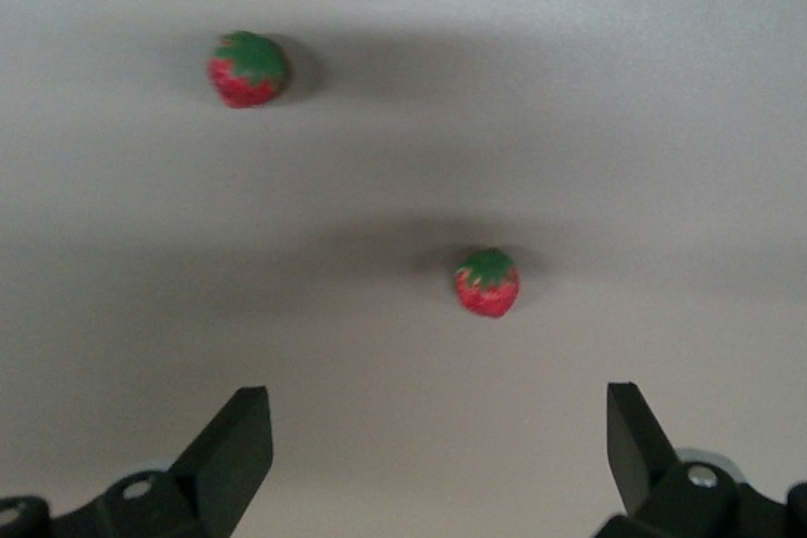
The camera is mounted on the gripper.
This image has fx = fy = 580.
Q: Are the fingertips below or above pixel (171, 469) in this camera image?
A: above
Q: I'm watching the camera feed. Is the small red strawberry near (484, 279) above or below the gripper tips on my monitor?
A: above
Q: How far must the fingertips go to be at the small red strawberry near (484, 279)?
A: 12.2 centimetres
